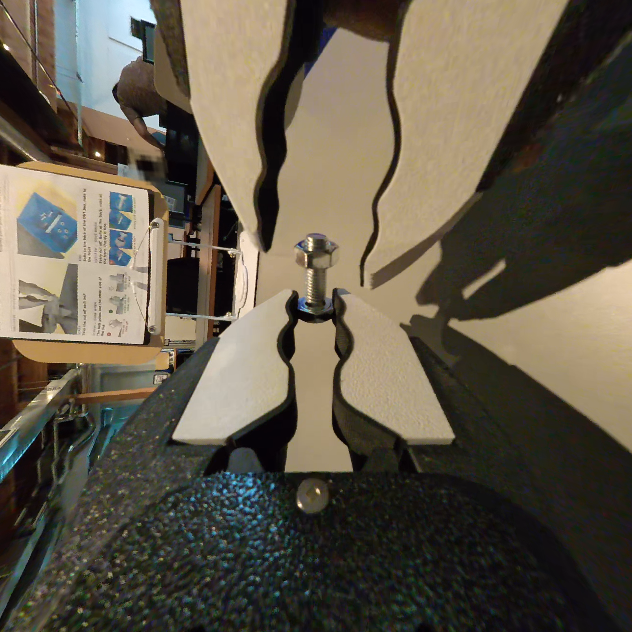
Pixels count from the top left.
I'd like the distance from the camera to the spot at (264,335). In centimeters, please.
9.6 centimeters
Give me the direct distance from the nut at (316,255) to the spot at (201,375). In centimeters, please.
6.0 centimeters
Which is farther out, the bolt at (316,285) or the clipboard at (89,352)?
the clipboard
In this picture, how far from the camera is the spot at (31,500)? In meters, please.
4.656 meters
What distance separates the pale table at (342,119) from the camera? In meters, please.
0.246 meters
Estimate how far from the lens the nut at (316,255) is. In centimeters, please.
10.5 centimeters
